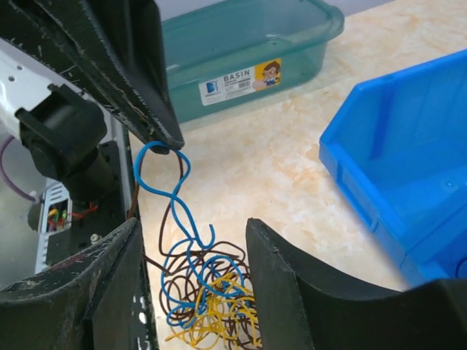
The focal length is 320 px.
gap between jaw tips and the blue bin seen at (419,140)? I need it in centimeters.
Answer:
About 35 centimeters straight-line.
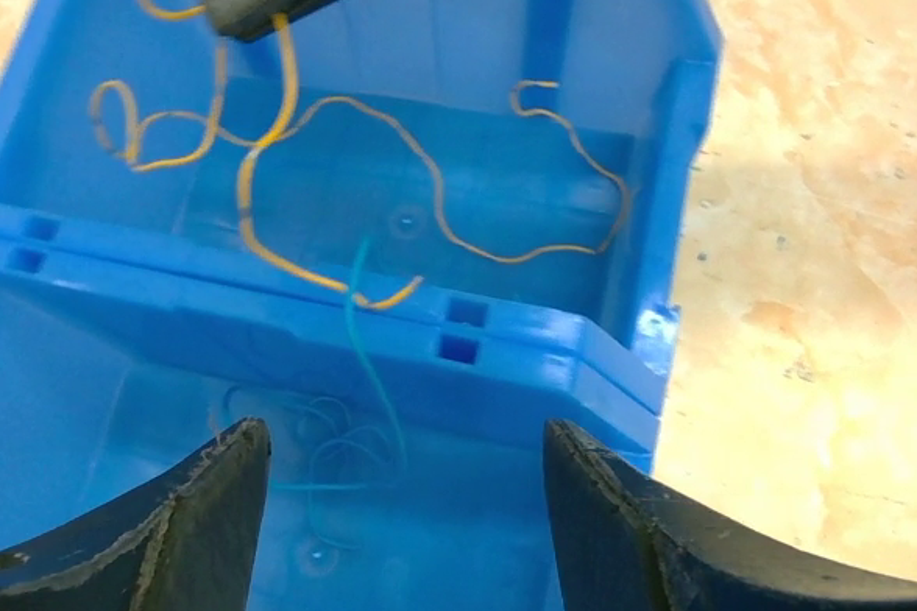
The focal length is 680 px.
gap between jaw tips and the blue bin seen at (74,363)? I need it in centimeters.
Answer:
About 18 centimeters straight-line.
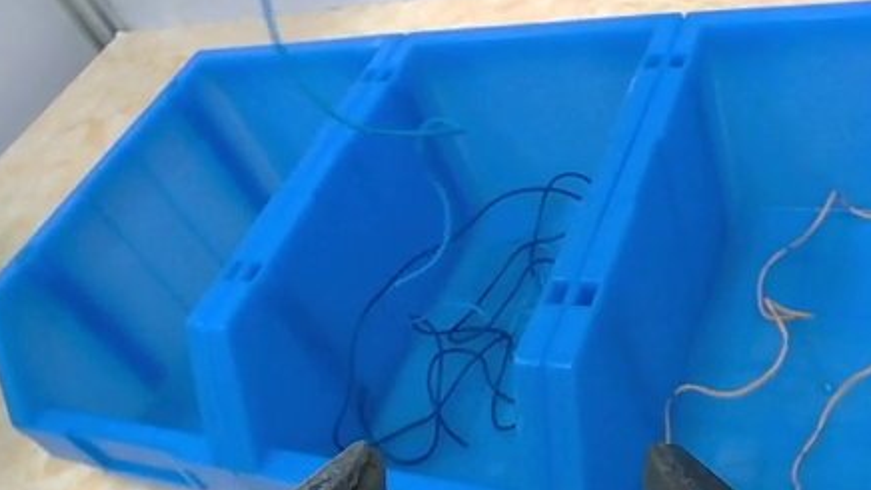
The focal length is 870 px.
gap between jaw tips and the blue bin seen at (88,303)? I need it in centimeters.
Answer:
About 39 centimeters straight-line.
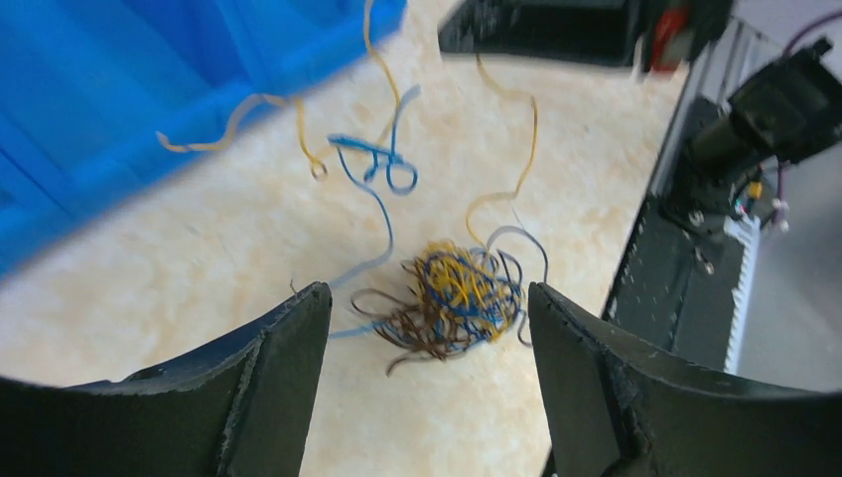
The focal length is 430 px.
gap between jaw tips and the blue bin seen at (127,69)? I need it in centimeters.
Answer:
About 35 centimeters straight-line.
